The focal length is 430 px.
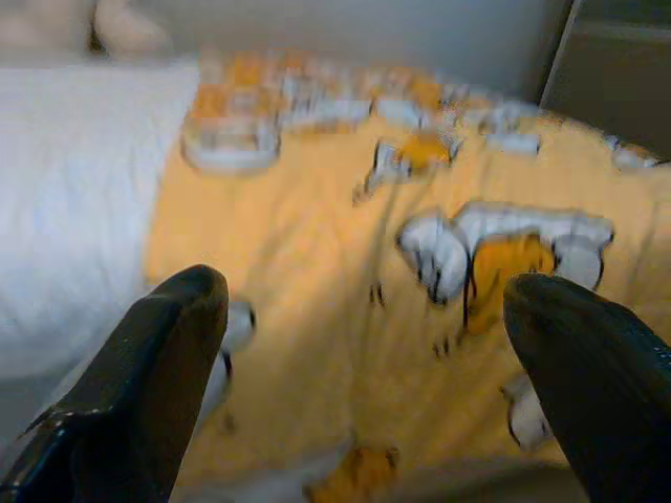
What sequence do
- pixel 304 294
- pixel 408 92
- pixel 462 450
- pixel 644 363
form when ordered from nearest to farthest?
1. pixel 644 363
2. pixel 304 294
3. pixel 462 450
4. pixel 408 92

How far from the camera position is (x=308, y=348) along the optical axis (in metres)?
0.425

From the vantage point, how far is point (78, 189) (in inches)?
19.72

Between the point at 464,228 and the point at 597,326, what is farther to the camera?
the point at 464,228

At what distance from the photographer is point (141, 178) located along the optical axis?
536 millimetres

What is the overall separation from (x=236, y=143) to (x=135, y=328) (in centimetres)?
60.4

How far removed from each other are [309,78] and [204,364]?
1135mm

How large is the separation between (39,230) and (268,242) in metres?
0.236

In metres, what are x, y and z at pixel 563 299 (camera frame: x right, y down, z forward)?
(0.045, 0.010, 0.082)

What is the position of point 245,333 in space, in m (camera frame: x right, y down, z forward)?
(-0.084, 0.081, 0.401)

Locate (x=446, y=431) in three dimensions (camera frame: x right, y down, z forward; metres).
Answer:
(0.139, 0.229, 0.525)

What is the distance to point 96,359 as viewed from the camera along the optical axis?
0.063 m

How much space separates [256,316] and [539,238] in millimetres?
340

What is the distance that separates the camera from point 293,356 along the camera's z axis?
41.9cm

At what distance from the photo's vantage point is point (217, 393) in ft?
1.314

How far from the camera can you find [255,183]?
0.518m

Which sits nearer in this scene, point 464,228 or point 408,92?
point 464,228

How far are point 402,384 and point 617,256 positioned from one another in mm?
321

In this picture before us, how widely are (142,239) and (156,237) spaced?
15mm

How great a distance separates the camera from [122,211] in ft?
1.541

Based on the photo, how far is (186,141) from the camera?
64.7 cm

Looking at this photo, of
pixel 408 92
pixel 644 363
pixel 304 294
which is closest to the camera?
pixel 644 363

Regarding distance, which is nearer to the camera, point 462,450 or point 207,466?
point 207,466
